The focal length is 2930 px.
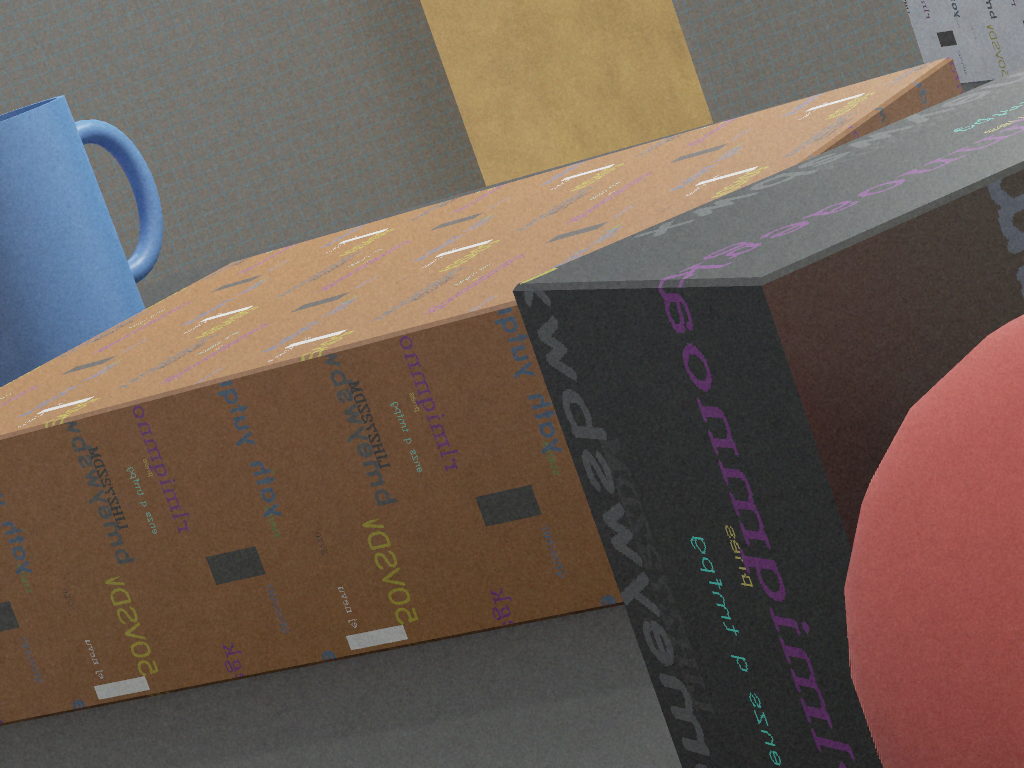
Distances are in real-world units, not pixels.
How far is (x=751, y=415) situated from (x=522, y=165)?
2363mm

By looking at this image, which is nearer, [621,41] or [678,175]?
[678,175]

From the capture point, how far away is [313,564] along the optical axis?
0.57 meters

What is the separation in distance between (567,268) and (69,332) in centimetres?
74.5

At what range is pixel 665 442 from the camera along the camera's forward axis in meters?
0.39

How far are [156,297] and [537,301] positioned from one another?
36.32 inches

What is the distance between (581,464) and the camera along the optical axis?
41.4cm

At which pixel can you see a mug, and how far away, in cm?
(65, 236), 113.3 cm

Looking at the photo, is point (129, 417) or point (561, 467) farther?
point (129, 417)

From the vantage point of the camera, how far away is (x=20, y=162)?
3.685 ft

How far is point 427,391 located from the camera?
54.5 centimetres

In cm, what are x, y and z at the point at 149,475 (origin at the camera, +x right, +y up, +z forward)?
(-7.2, -1.8, 58.0)

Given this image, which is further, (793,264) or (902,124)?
(902,124)

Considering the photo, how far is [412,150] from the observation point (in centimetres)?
309.6

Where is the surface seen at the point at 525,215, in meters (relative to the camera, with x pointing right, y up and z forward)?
(0.003, 0.037, 0.644)

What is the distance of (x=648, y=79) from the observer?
2851 millimetres

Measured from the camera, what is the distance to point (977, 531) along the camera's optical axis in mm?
289

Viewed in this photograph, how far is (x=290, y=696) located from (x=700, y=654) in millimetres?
174
